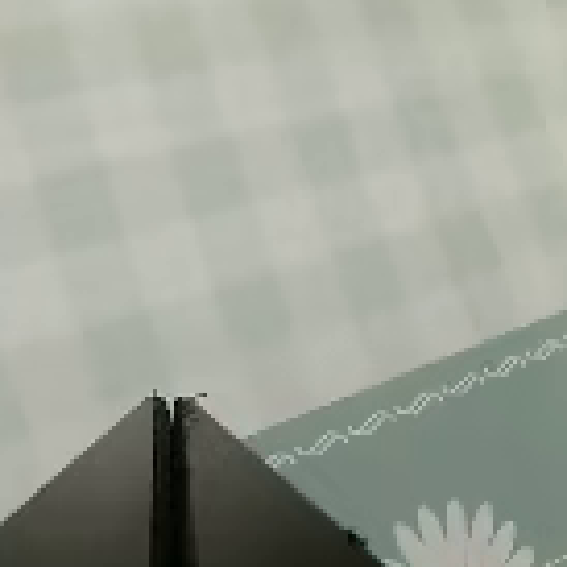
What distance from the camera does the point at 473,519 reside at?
56.5cm

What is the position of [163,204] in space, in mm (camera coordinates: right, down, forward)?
(-61, -40, 505)

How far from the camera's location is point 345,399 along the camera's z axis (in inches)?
21.23

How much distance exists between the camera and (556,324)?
0.63 m

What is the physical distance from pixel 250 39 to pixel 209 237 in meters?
0.12

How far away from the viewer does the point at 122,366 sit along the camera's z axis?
47.8 centimetres

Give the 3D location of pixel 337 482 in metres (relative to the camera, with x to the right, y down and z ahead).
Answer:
(0.028, 0.104, 0.527)

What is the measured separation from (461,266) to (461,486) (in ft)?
0.42

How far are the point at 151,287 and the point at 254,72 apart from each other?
0.461ft

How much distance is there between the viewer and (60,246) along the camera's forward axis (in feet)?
1.55

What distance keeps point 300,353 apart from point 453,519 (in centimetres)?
12.8

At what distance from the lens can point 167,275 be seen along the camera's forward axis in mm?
499

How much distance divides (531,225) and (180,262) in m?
0.24

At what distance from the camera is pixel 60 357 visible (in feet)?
1.52

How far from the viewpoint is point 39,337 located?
459 millimetres

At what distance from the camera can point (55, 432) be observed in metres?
0.46

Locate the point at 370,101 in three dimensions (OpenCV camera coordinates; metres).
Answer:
(0.050, -0.106, 0.587)

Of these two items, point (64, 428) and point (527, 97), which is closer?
point (64, 428)

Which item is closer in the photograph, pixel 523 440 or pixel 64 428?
pixel 64 428

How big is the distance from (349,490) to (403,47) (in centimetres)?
26.5
